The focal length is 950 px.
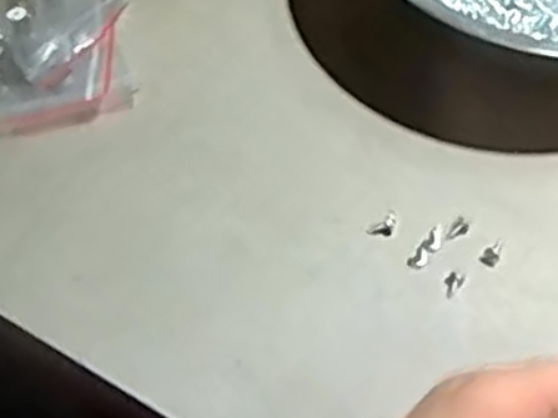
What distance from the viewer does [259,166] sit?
49.1 centimetres

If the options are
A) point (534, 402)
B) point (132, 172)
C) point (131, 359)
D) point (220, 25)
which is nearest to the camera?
point (534, 402)

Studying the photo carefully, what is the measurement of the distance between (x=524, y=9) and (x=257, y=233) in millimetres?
207

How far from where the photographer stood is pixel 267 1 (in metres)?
0.557

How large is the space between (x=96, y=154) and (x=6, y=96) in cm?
6.0

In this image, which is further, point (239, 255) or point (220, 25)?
point (220, 25)

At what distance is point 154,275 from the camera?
1.523 ft

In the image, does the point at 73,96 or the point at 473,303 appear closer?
the point at 473,303

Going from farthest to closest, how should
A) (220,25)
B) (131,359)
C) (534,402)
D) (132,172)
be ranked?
(220,25)
(132,172)
(131,359)
(534,402)

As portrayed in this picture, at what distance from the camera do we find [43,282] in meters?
0.458

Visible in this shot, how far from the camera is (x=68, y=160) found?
0.492m

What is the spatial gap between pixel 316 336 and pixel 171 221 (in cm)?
9.2

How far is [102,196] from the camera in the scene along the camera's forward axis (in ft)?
1.584

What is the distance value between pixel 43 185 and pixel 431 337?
0.205 meters

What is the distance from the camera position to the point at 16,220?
47.4 centimetres

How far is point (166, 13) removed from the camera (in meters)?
0.540

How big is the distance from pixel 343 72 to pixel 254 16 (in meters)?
0.063

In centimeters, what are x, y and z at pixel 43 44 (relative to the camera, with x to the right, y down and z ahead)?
(-12.6, -8.8, 51.7)

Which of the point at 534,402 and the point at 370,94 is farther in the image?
the point at 370,94

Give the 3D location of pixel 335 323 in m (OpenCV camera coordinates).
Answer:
(0.027, 0.053, 0.451)

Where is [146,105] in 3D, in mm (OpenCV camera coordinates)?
(-69, -55, 505)

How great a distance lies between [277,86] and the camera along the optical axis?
0.522m

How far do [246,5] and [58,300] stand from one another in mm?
205
